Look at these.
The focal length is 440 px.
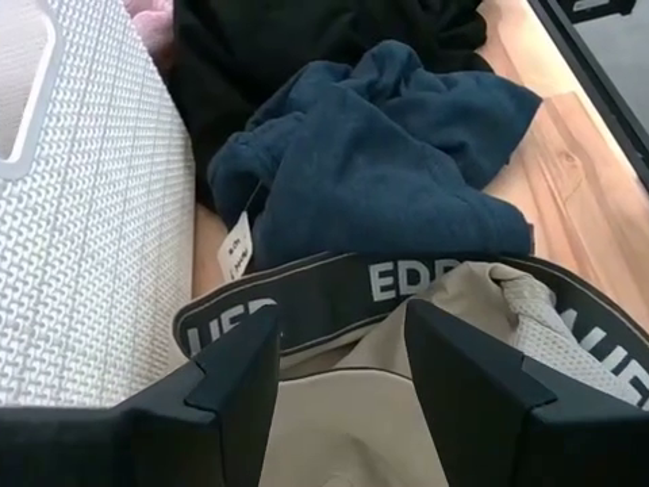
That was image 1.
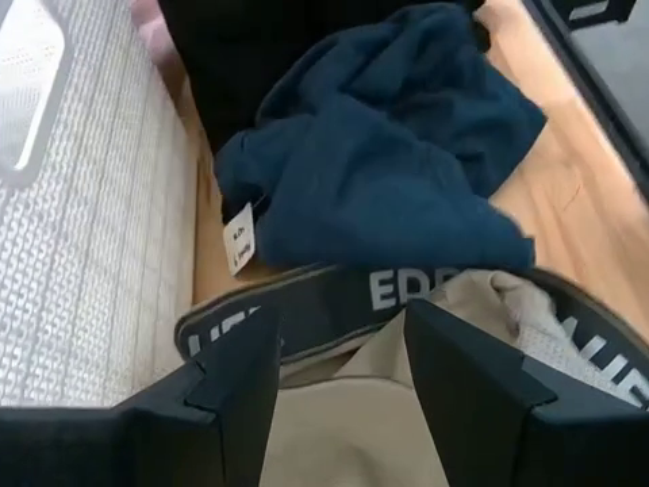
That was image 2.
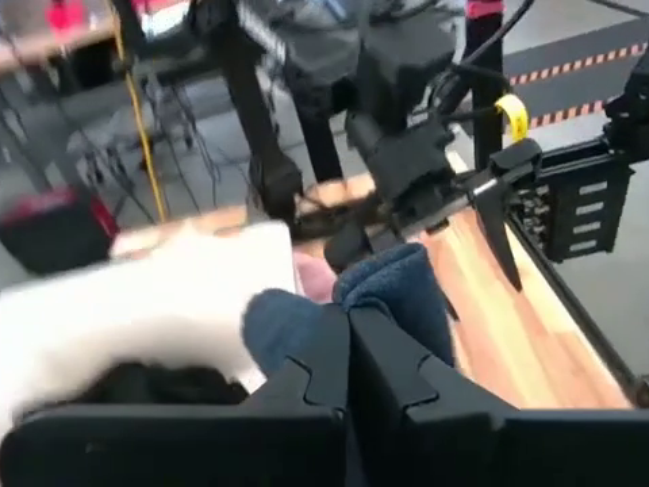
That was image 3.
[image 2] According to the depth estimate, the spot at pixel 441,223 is 213 millimeters from the camera.
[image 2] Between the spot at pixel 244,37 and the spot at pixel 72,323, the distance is 210 millimeters.
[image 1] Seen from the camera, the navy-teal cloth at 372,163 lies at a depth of 228 millimeters.
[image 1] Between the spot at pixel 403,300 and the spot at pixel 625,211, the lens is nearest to the spot at pixel 403,300.
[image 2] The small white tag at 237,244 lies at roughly 277 millimeters from the camera.
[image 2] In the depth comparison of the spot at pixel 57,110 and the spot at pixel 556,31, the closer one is the spot at pixel 57,110.
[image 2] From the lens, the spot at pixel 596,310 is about 188 millimeters away.
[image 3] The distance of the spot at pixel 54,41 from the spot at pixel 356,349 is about 2447 millimeters.
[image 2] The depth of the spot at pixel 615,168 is 305 millimeters.
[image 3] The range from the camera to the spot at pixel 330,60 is 423 millimeters.
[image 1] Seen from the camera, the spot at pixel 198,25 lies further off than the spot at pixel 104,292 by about 90 millimeters.
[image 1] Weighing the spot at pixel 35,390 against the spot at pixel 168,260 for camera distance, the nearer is the spot at pixel 35,390.
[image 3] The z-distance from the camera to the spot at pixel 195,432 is 34 millimeters.
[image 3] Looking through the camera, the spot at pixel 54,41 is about 1960 millimeters away.
